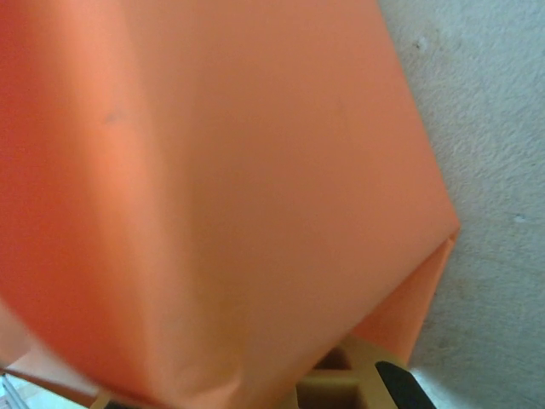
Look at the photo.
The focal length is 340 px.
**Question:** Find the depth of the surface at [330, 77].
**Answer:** Around 7.1 centimetres

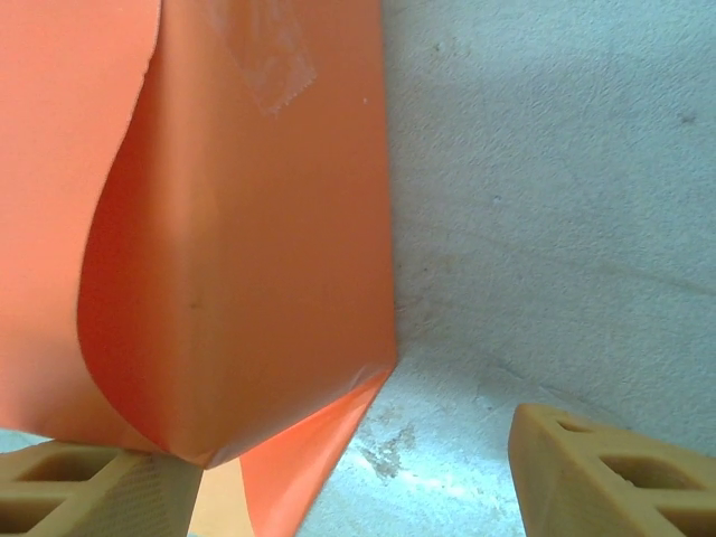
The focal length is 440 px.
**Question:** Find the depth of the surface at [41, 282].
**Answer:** Around 6.5 centimetres

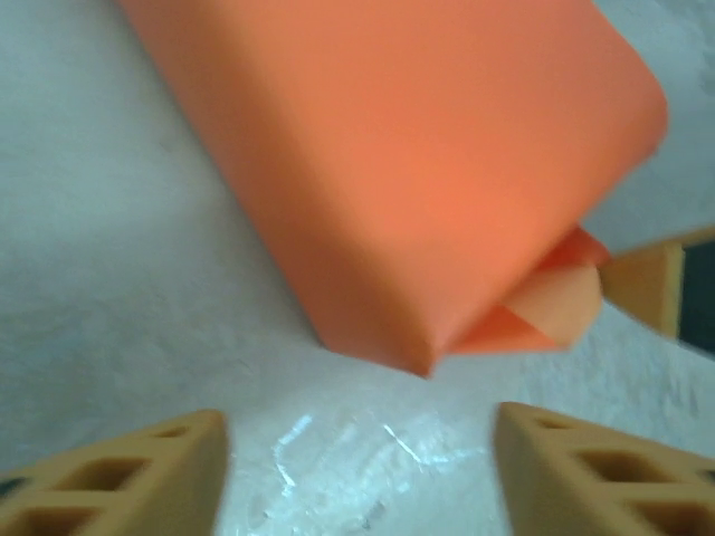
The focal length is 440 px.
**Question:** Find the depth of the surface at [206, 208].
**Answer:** Around 16.8 centimetres

